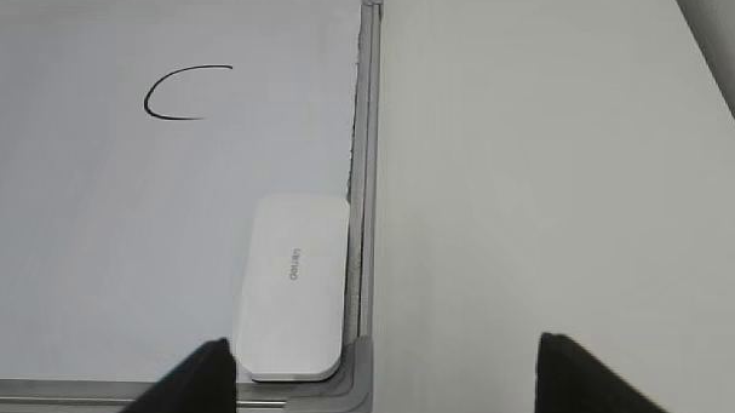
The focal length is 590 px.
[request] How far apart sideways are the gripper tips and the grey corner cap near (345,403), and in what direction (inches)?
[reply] Just about 0.7 in left.
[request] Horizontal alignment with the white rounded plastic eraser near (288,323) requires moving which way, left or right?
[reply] Left, judging by the image.
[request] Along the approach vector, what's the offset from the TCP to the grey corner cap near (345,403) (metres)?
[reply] 0.163 m in the pointing direction.
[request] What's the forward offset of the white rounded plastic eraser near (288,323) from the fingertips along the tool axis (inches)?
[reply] About 7.7 in along the axis.
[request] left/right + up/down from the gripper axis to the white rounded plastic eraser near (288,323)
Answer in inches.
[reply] It's 2.0 in left and 4.1 in down in the gripper's frame.
